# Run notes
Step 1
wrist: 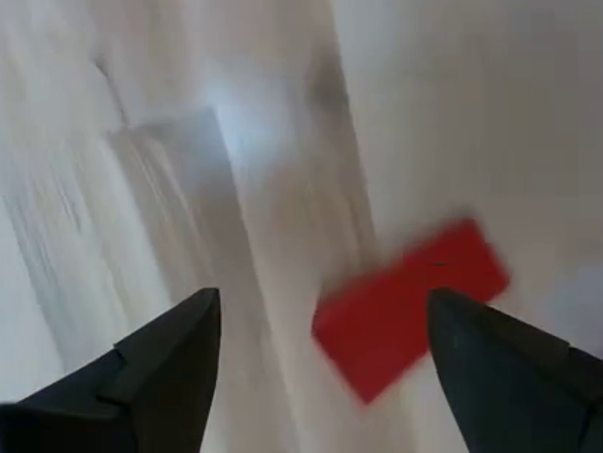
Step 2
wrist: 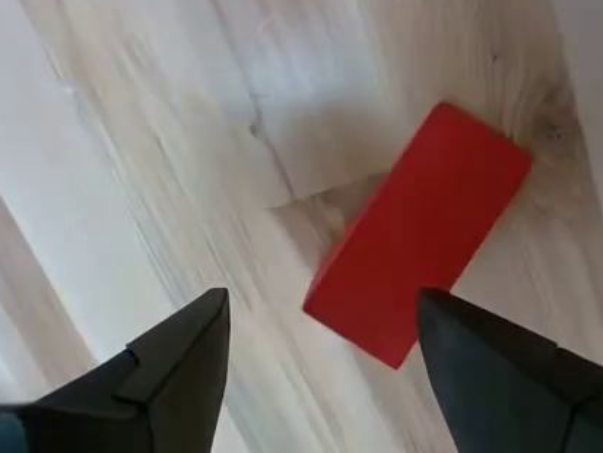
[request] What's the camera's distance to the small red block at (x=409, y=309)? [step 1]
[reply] Roughly 15.6 centimetres.
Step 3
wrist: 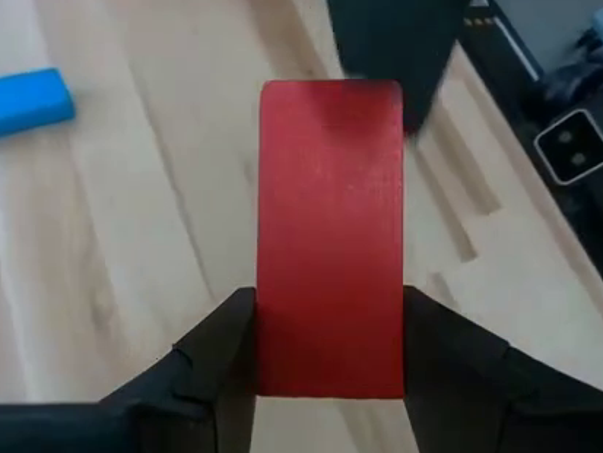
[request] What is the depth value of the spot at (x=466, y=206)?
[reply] Roughly 33.1 centimetres.
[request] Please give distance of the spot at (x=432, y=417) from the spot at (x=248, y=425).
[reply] Roughly 3.3 centimetres.
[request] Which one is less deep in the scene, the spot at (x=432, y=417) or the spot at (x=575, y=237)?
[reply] The spot at (x=432, y=417).
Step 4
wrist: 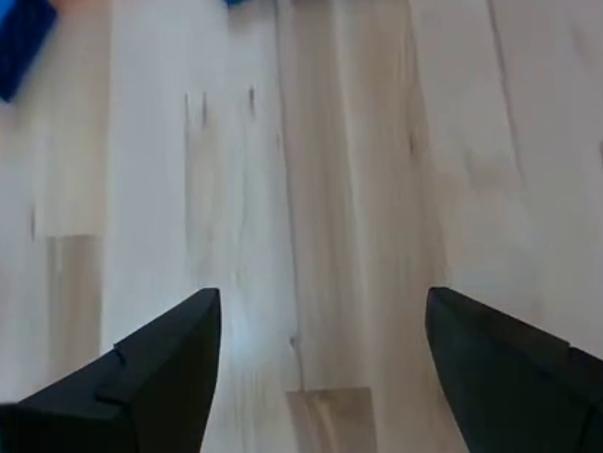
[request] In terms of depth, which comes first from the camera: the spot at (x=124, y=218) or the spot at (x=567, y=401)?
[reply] The spot at (x=567, y=401).
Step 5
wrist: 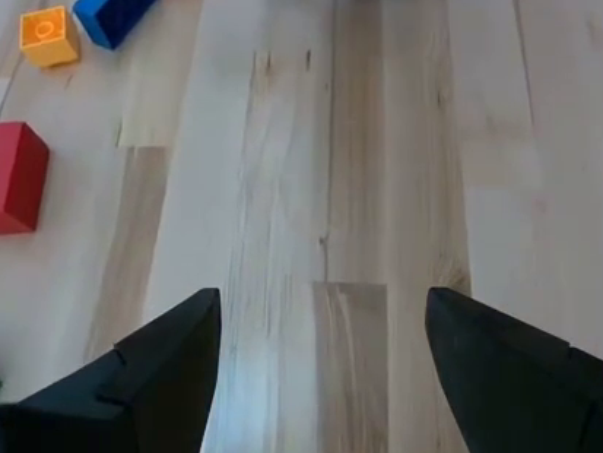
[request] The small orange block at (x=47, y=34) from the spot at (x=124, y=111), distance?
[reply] Roughly 8.0 centimetres.
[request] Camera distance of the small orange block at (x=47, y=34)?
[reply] Roughly 31.6 centimetres.
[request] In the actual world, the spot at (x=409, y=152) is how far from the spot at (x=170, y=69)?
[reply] Roughly 17.1 centimetres.
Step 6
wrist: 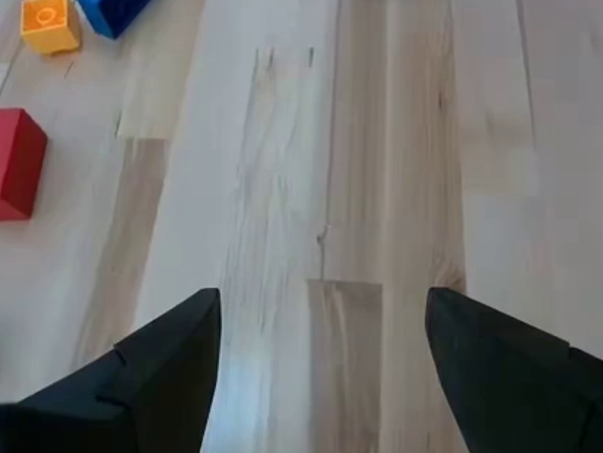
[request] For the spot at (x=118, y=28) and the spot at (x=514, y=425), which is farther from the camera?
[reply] The spot at (x=118, y=28).
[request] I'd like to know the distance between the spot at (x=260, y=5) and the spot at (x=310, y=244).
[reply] Roughly 18.7 centimetres.
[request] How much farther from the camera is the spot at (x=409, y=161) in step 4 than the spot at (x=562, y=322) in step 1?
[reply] 9.0 centimetres.
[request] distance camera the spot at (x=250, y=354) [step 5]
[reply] Roughly 24.3 centimetres.
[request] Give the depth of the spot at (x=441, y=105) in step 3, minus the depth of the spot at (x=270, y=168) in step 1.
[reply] 20.7 centimetres.
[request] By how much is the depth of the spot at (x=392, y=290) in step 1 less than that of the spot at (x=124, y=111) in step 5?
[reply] 15.3 centimetres.
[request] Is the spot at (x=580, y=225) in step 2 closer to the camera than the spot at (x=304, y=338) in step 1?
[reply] Yes.
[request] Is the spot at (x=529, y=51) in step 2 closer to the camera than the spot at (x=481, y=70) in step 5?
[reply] Yes.
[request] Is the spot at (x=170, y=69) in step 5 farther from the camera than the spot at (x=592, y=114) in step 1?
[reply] Yes.
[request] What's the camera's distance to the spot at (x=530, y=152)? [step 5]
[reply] Roughly 28.1 centimetres.
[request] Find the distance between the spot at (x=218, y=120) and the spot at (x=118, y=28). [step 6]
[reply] Roughly 10.9 centimetres.
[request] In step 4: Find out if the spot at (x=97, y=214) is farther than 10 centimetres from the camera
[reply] Yes.
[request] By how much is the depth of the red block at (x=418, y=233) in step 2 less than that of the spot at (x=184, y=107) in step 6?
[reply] 18.4 centimetres.
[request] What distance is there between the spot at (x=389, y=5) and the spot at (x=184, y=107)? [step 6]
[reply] Roughly 16.0 centimetres.
